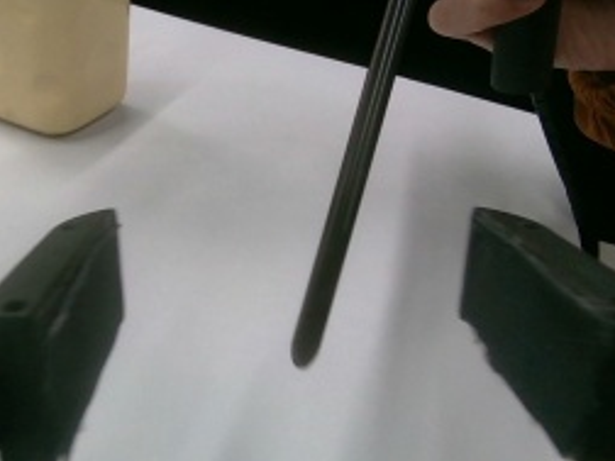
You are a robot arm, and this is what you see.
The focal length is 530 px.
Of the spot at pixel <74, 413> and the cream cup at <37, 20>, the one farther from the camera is the cream cup at <37, 20>.
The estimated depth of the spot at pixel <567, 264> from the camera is 8.8 centimeters.
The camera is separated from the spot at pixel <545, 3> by 22.6 centimeters.
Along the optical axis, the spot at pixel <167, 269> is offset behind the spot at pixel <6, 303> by 18.0 centimeters.
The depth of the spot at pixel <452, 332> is 25.5 centimeters.
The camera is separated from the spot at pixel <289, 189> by 32.2 centimeters.
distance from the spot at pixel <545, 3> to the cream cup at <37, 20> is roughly 24.2 centimeters
